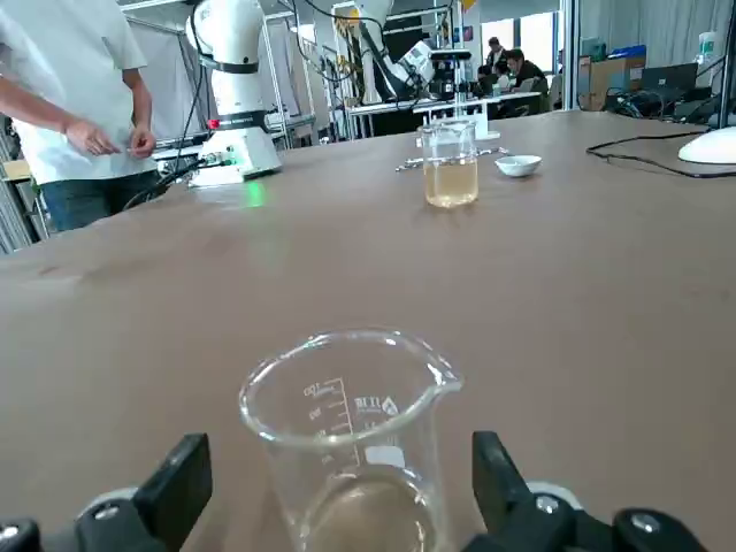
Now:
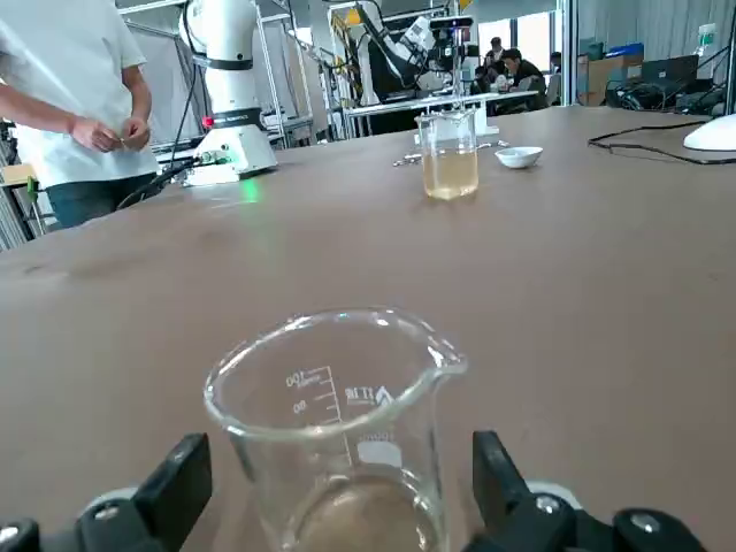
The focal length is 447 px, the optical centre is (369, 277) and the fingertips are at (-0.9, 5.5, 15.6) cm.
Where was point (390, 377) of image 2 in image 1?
[395, 389]
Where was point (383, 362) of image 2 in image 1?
[390, 377]
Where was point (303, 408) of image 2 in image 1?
[318, 415]
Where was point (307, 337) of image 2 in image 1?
[325, 354]
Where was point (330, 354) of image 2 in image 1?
[344, 368]
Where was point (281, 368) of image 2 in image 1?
[300, 380]
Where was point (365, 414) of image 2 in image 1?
[374, 424]
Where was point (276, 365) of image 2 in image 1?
[296, 376]
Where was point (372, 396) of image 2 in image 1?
[378, 404]
